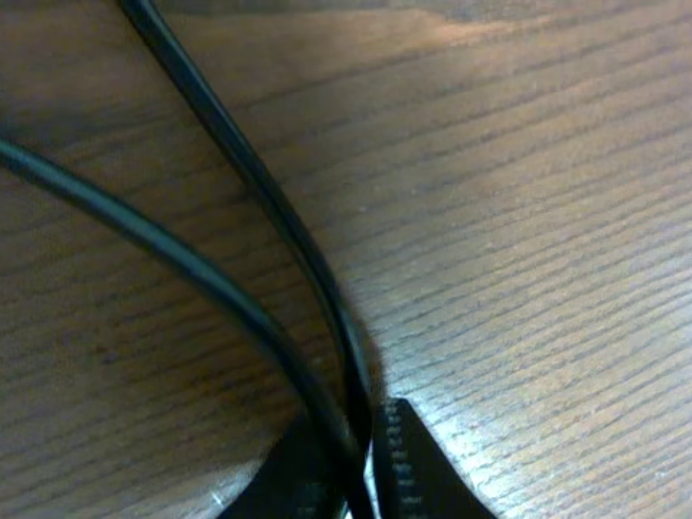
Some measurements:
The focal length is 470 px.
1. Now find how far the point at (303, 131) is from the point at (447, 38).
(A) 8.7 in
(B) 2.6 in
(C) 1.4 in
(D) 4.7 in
(C) 1.4 in
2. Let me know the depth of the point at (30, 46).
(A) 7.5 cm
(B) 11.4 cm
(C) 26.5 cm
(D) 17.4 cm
(A) 7.5 cm
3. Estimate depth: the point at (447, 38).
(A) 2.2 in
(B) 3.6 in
(B) 3.6 in
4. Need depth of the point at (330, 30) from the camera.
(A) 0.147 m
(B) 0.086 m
(B) 0.086 m
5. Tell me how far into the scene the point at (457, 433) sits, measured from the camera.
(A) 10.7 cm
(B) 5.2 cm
(A) 10.7 cm
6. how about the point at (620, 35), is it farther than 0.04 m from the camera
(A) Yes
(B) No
(A) Yes
